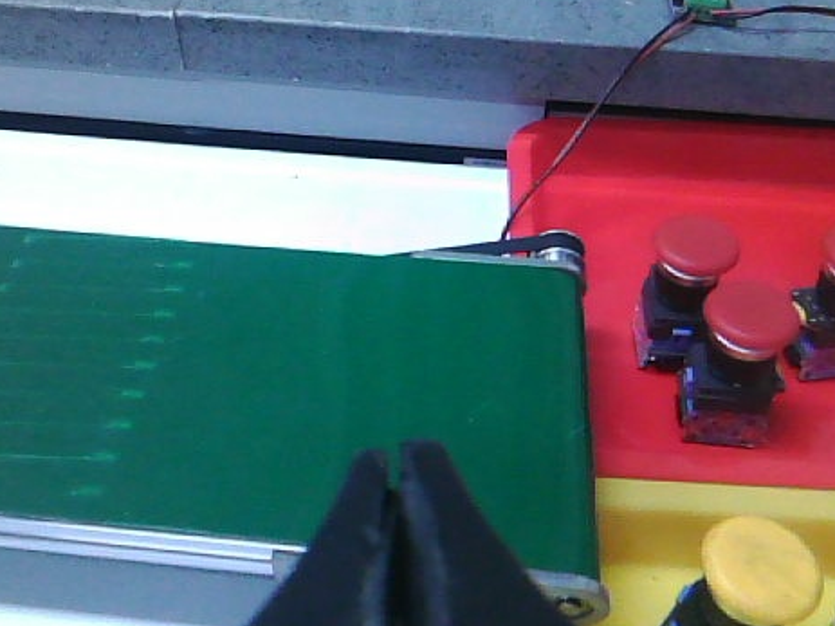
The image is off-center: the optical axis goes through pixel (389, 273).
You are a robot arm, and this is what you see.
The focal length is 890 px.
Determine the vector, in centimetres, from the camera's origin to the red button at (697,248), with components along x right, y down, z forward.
[13.7, -1.1, 39.8]

